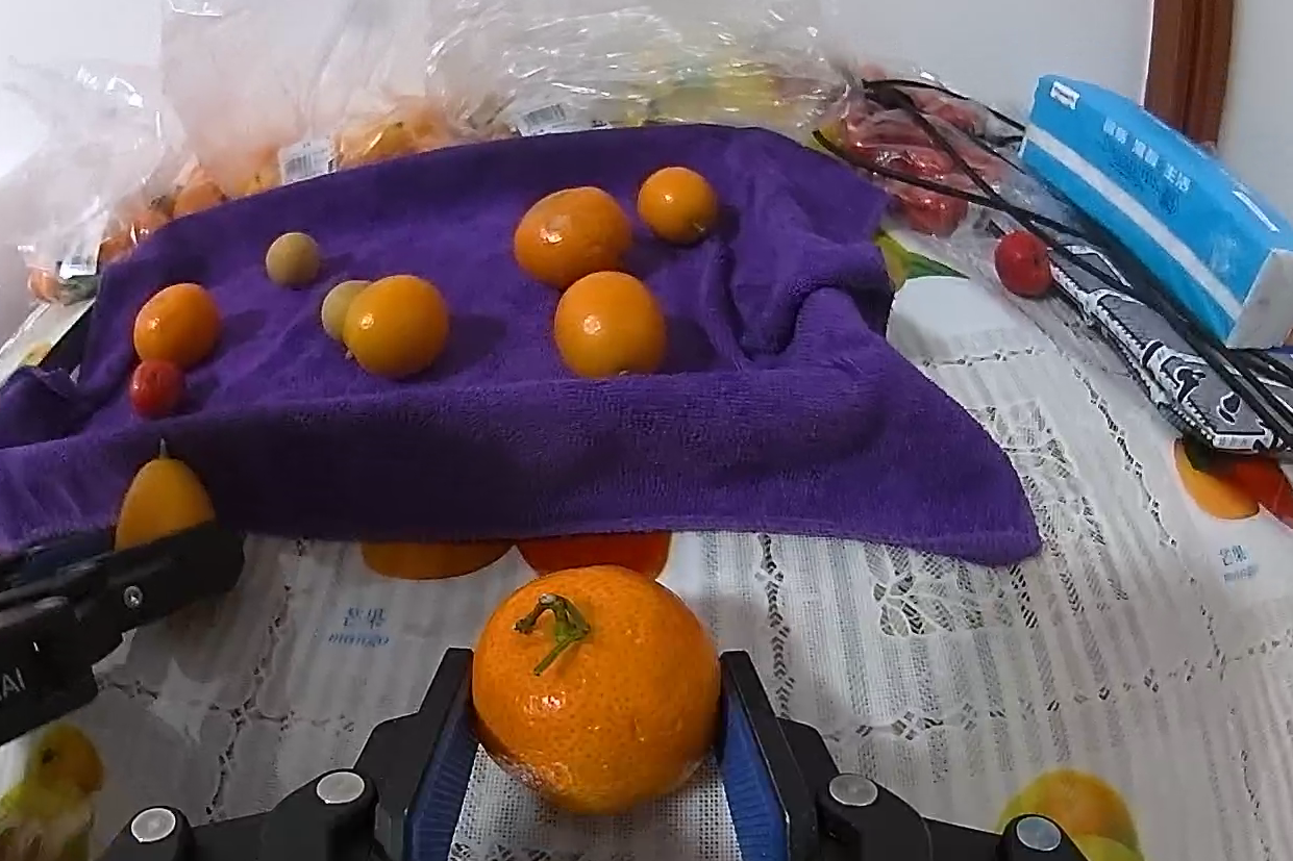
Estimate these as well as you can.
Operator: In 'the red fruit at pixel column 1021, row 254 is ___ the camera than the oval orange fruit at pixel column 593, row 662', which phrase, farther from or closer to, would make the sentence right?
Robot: farther from
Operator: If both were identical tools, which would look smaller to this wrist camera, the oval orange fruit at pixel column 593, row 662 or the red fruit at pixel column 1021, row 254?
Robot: the red fruit
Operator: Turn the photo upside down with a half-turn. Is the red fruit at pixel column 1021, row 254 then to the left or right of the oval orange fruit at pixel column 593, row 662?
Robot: left
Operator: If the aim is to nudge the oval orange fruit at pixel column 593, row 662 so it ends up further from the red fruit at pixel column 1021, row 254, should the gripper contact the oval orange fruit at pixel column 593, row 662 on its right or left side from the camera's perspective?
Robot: right
